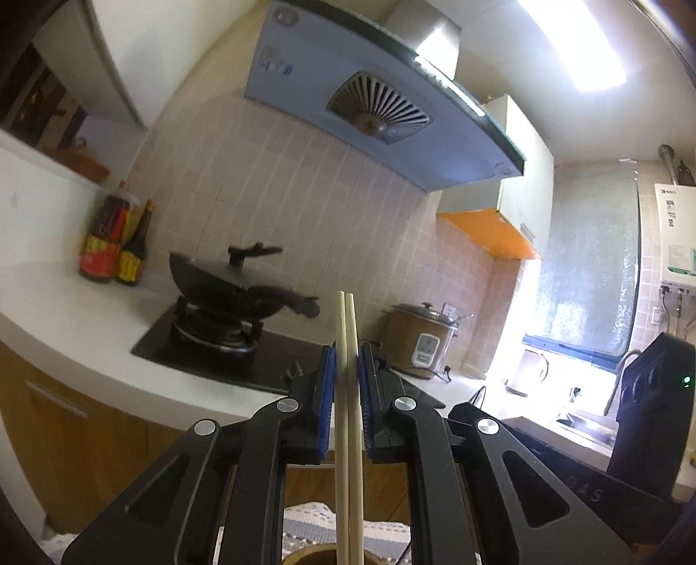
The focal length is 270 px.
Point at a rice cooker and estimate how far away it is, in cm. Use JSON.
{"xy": [416, 338], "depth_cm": 91.2}
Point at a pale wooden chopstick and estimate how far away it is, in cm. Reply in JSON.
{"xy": [342, 506], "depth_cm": 7.5}
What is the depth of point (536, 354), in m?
1.10
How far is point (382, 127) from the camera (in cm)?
76.6
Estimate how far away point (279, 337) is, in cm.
81.6
